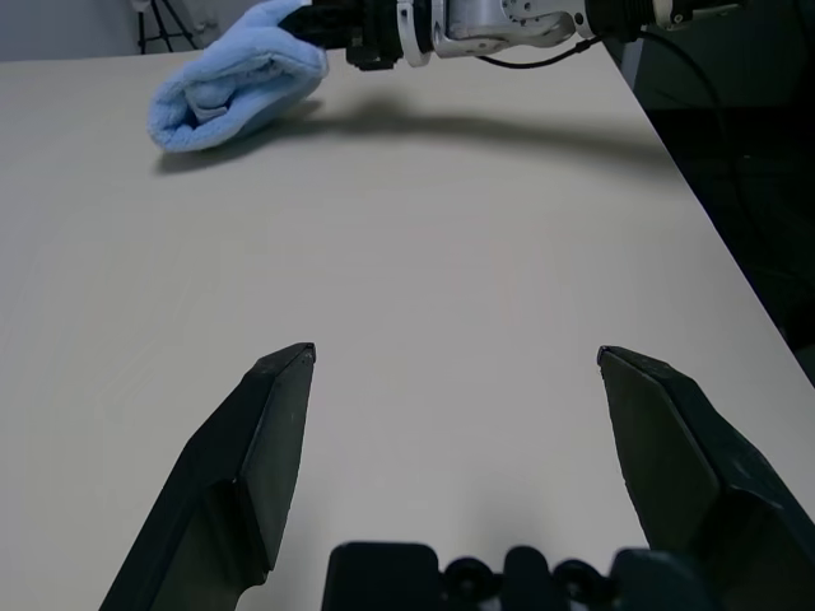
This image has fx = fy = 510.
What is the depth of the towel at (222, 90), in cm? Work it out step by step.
True size ~ 15.0 cm
Endpoints: (153, 138), (297, 39)
Size in pixels = sqrt((297 - 153)**2 + (138 - 39)**2) = 175 px
Distance = focal length * true size / size in pixels = 510 * 15.0 / 175 = 43.7 cm
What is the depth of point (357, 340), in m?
0.273
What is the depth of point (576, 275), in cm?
30.2
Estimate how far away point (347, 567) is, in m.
0.059
